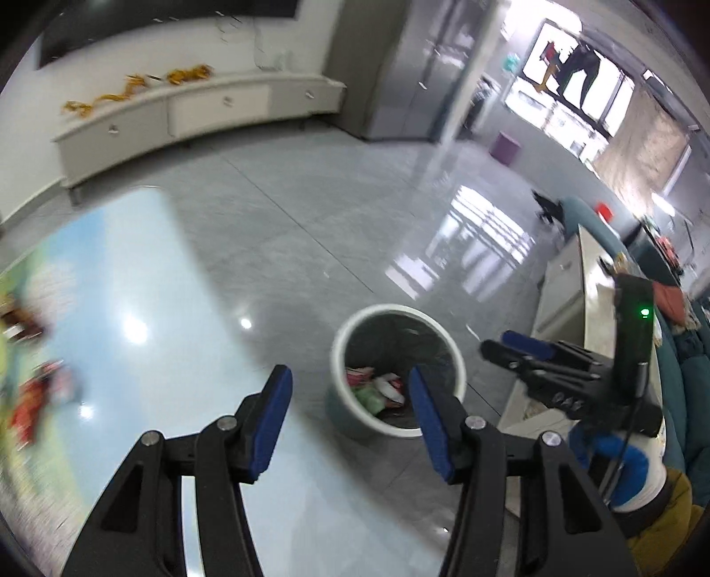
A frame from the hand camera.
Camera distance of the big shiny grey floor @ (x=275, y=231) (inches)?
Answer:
36.9 inches
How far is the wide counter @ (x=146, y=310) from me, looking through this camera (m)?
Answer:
0.185 meters
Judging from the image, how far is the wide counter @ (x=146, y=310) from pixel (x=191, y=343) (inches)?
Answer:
2.2 inches
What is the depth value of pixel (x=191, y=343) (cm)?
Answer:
18.4 centimeters
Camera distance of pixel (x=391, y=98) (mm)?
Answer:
1465 millimeters
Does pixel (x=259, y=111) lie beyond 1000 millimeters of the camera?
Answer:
yes
